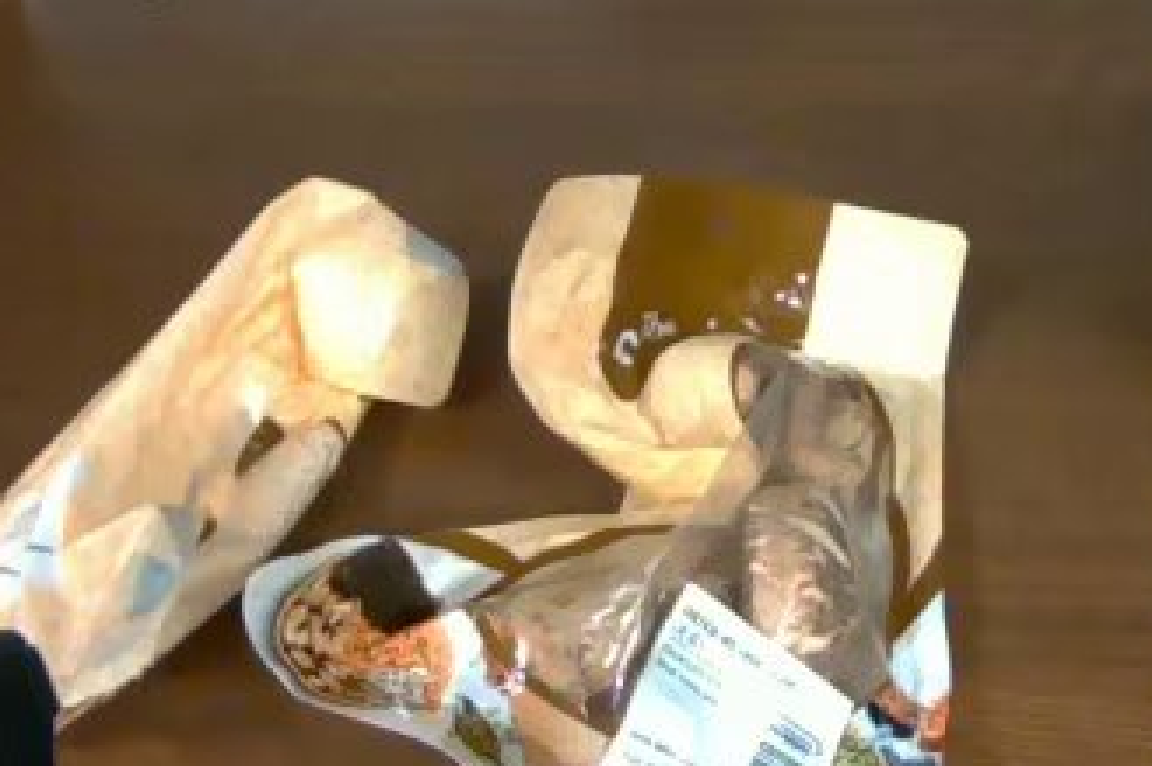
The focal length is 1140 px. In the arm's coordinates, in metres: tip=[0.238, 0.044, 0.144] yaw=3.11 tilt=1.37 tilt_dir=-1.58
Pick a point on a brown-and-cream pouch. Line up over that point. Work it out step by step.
Brown-and-cream pouch: at (667, 659)
Going straight down, the gripper lands: below the picture
Error right in the picture: about -0.013 m
Error up in the picture: about 0.075 m
Picture right, in the arm's axes = (cos(yaw), sin(yaw)) = (cos(3.11), sin(3.11)) = (-1.000, 0.032)
Picture up, in the arm's axes = (-sin(yaw), cos(yaw)) = (-0.032, -1.000)
Move = error right * picture right + error up * picture up = -0.013 * (-1.000, 0.032) + 0.075 * (-0.032, -1.000) = (0.011, -0.075) m
New position = tip + move = (0.238, 0.044) + (0.011, -0.075) = (0.249, -0.031) m
Length of the move = sqrt(0.011^2 + (-0.075)^2) = 0.076 m
Lined up before the move (within 0.02 m)? 0.076 >= 0.02, so no
